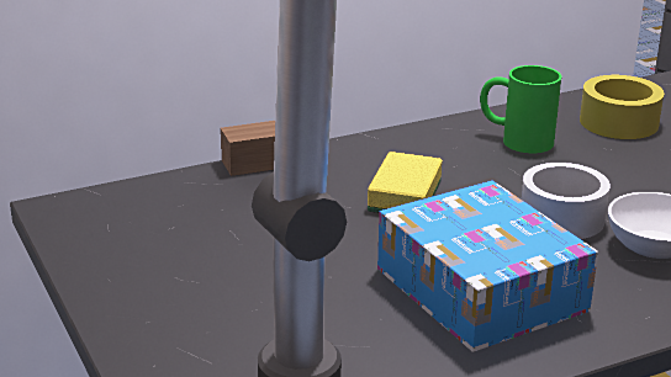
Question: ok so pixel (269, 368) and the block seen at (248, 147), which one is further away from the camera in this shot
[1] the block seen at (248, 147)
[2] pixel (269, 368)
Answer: [1] the block seen at (248, 147)

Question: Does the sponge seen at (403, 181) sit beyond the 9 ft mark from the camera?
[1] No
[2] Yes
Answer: [1] No

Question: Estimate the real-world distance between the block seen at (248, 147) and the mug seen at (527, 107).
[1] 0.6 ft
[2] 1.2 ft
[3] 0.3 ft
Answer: [2] 1.2 ft

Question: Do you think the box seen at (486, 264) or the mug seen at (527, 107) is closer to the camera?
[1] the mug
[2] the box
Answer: [2] the box

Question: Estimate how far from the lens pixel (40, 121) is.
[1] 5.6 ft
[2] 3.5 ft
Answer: [1] 5.6 ft

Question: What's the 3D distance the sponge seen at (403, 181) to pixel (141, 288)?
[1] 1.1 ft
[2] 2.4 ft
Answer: [1] 1.1 ft

